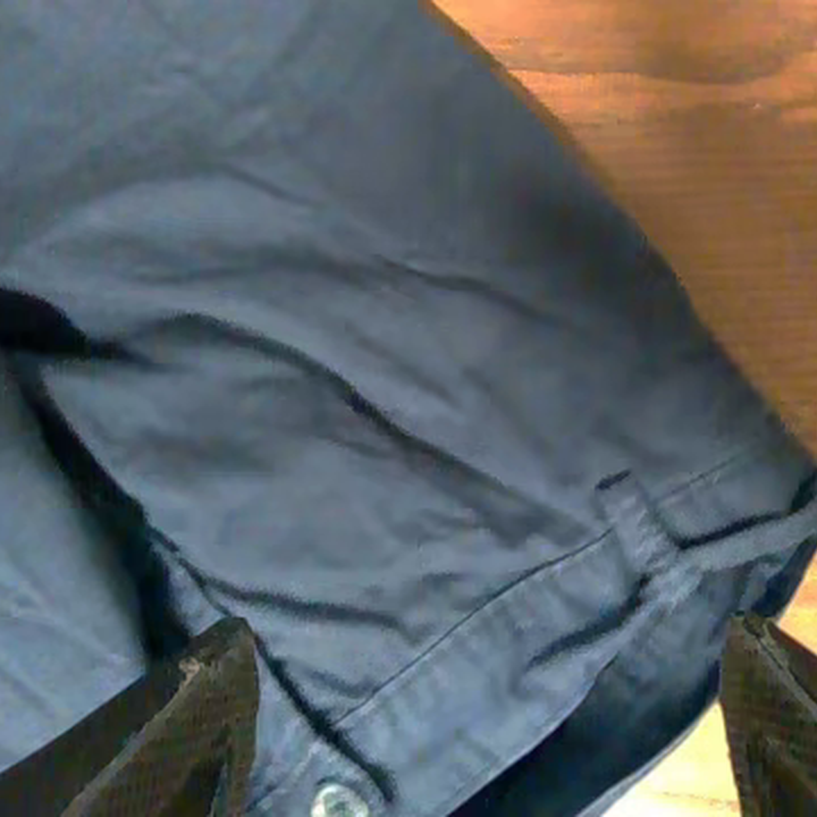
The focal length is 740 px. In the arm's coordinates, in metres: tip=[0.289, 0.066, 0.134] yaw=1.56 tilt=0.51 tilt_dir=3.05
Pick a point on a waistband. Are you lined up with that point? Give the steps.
Waistband: pixel (627, 566)
Where the gripper would land: (465, 548)
Gap right in the picture ≈ 0.050 m
Gap up in the picture ≈ -0.004 m
Picture right, in the arm's axes = (cos(yaw), sin(yaw)) = (cos(1.56), sin(1.56)) = (0.011, 1.000)
Picture up, in the arm's axes = (-sin(yaw), cos(yaw)) = (-1.000, 0.011)
Move = gap right * picture right + gap up * picture up = 0.050 * (0.011, 1.000) + (-0.004) * (-1.000, 0.011) = (0.005, 0.050) m
Goal = tip + move = (0.289, 0.066) + (0.005, 0.050) = (0.294, 0.116) m
Distance to move = sqrt(0.005^2 + 0.050^2) = 0.050 m
Lined up (within 0.02 m)? 0.050 >= 0.02, so no
